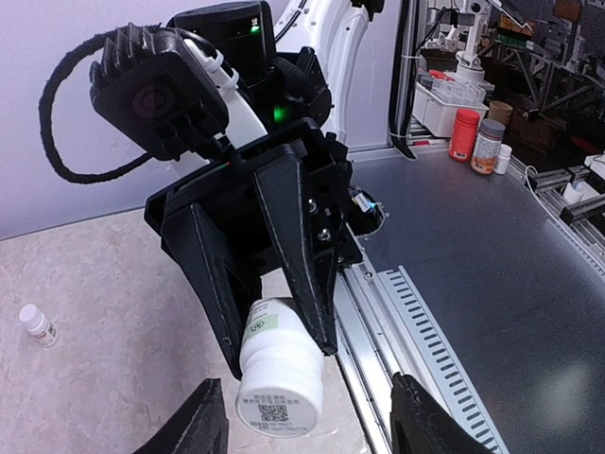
**Question:** Give me the range from the camera to the spot at pixel <413, 235>. [inches]
**Answer:** 19.4

**Question:** Give me the range from the camera to the spot at pixel <511, 323>. [inches]
**Answer:** 14.3

**Question:** Give me the range from the camera to the spot at pixel <517, 167>. [inches]
**Answer:** 26.2

**Question:** Give me the range from the camera to the spot at pixel <527, 119>. [inches]
**Answer:** 101.0

